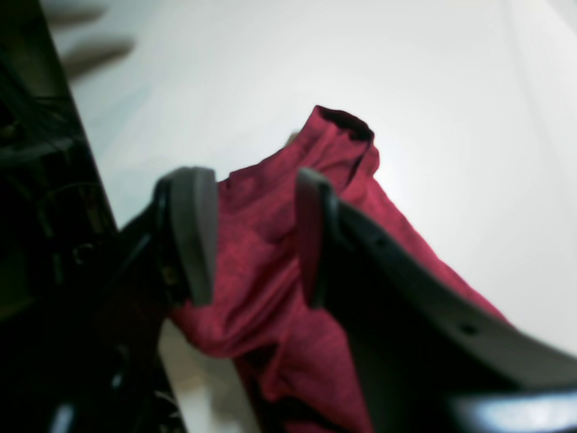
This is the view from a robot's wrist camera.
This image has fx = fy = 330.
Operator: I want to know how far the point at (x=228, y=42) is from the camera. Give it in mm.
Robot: 288
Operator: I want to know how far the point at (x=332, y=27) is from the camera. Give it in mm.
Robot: 325
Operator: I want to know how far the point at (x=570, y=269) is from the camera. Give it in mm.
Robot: 296
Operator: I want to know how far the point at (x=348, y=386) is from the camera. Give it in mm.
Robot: 202
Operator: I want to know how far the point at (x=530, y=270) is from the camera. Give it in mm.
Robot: 285
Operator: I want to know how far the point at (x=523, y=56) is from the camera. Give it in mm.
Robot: 386
